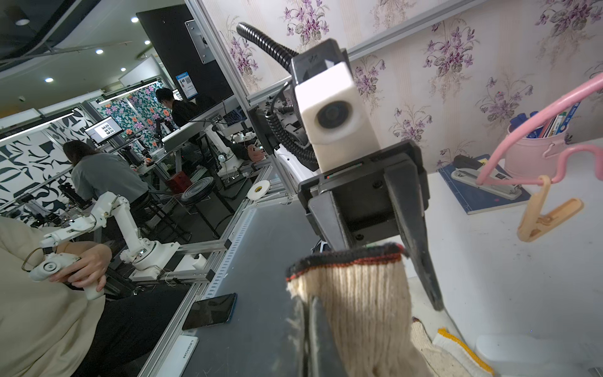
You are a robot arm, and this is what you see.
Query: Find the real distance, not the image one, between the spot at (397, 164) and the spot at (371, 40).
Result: 20.5 inches
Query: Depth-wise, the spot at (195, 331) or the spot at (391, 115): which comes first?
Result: The spot at (195, 331)
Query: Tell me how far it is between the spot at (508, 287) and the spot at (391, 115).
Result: 18.8 inches
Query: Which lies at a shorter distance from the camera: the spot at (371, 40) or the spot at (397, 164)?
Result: The spot at (397, 164)
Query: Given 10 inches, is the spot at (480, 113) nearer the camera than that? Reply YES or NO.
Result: NO
